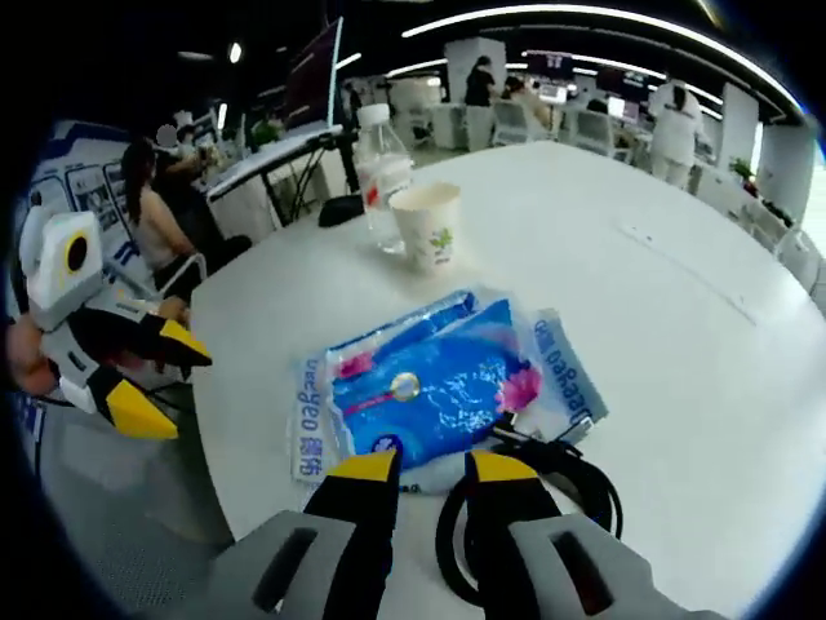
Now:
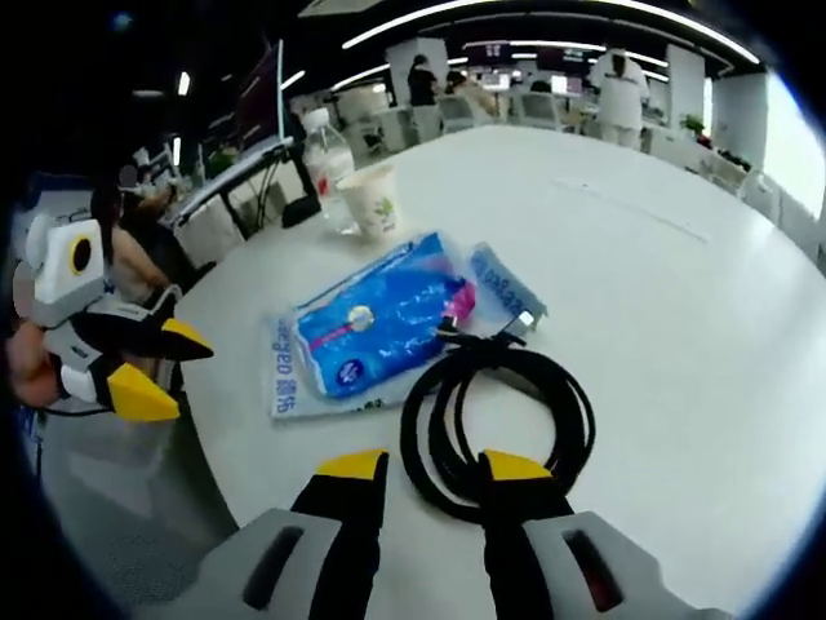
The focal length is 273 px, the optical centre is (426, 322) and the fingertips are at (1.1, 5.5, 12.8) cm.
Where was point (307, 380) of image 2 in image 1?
[337, 447]
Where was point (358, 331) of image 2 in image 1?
[400, 401]
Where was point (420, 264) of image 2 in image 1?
[481, 332]
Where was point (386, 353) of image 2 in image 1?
[430, 435]
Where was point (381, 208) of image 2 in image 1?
[438, 239]
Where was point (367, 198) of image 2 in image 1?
[424, 224]
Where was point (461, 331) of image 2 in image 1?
[518, 428]
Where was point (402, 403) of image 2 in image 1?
[441, 496]
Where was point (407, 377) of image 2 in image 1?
[450, 464]
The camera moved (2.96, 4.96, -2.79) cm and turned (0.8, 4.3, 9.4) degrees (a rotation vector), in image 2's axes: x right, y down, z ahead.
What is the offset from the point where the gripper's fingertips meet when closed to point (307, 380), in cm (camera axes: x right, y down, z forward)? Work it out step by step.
In image 1: (337, 447)
Lens distortion: too large to triangulate
Estimated depth: about 18.5 cm
Right of the camera: about -8.7 cm
Down from the camera: about 4.3 cm
From the fingertips = (right, down, depth) - fingertips = (-8.7, 4.3, 18.5) - (1.1, 5.5, 12.8) = (-9.8, -1.2, 5.7) cm
Would closing now pinch that exact spot? no
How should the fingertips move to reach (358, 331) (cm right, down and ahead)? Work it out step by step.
In image 1: (400, 401)
Lens distortion: small
With the camera's turn undone = (400, 401) rotated by (-0.8, -4.3, -9.4) degrees = (393, 411)
Parallax in y = 411 - 331 = 80 px
Pixels from centre = 411 - 322 = 89 px
Depth = (focal length * move down - pixels from centre * move ahead) / parallax = (273 * 4.96 - 89 * (-2.79)) / 80 = (1354.08 - (-248.31)) / 80 = 1602.39 / 80 = 20.0 cm
Right of the camera = (x - centre x) * depth / focal length = (358 - 426) * 20.0 / 273 = -5.0 cm
Down from the camera = (y - centre y) * depth / focal length = (331 - 322) * 20.0 / 273 = 0.7 cm
From the fingertips = (right, down, depth) - fingertips = (-5.0, 0.7, 20.0) - (1.1, 5.5, 12.8) = (-6.1, -4.8, 7.2) cm
Would closing now pinch that exact spot? no
